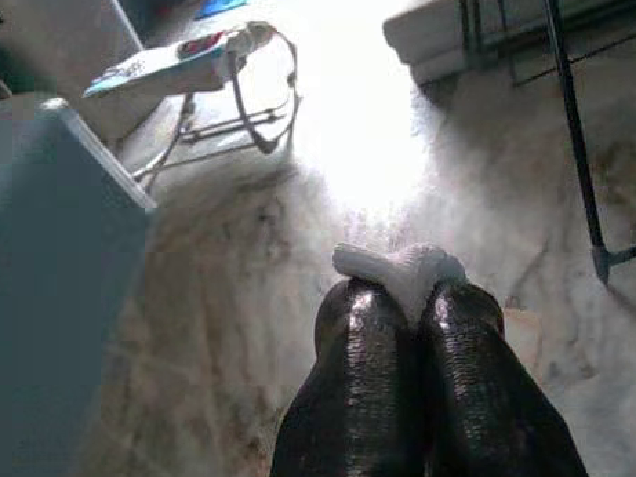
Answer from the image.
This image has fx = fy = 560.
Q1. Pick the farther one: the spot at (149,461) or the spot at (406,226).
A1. The spot at (406,226).

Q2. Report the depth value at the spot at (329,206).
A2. 45.8in.

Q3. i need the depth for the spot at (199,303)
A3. 43.2in.

